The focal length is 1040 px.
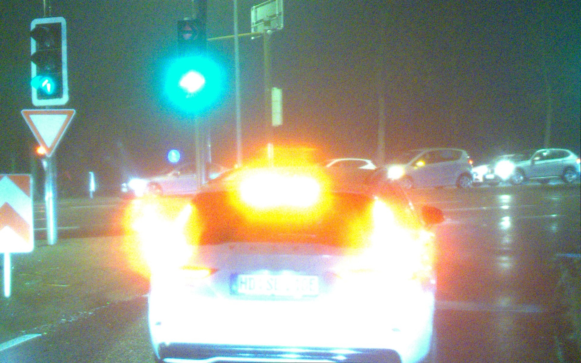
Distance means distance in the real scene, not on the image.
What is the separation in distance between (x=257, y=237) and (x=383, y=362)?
1072mm

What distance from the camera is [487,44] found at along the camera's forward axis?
67372 millimetres

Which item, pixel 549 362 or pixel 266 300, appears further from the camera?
pixel 549 362

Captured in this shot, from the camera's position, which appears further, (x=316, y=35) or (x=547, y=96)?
(x=316, y=35)

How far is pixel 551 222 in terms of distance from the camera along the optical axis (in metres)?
20.9

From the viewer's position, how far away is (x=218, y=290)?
19.8 ft

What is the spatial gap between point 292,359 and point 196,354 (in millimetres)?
575

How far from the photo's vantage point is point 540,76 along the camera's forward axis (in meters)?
56.1

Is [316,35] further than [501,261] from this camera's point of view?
Yes

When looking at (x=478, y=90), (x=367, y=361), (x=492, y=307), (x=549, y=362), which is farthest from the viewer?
(x=478, y=90)

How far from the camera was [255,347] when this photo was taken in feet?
19.4

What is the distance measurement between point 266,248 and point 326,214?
1.30ft

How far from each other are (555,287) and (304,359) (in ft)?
22.3

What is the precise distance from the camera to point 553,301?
10.9 metres

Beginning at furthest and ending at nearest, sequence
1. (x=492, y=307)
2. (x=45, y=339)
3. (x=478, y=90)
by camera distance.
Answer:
(x=478, y=90), (x=492, y=307), (x=45, y=339)

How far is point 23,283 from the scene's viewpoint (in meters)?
11.7

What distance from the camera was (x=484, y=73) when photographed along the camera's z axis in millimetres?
65456

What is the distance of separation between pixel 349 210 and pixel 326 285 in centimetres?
47

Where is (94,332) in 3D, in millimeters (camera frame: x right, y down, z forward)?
(-1726, 1364, 9212)

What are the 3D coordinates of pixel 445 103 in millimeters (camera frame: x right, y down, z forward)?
(9770, -4584, 64693)

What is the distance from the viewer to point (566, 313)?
33.0 feet

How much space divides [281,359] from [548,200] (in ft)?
80.1

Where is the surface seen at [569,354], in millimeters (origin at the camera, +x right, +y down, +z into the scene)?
(2248, 1399, 8290)
